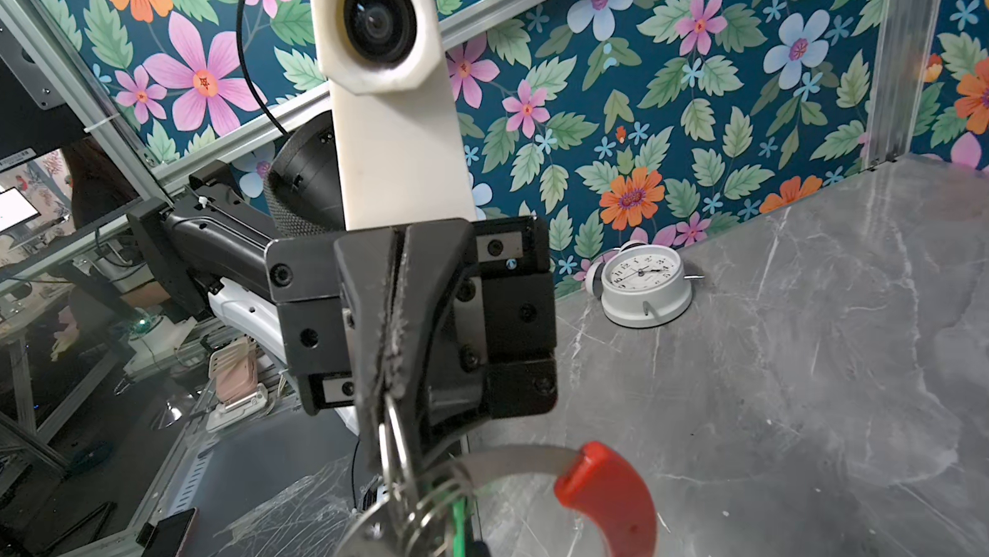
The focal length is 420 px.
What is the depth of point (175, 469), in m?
0.747
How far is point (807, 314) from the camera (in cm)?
48.2
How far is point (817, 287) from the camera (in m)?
0.503
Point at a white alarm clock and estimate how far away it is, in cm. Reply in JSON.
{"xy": [647, 290], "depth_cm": 54.7}
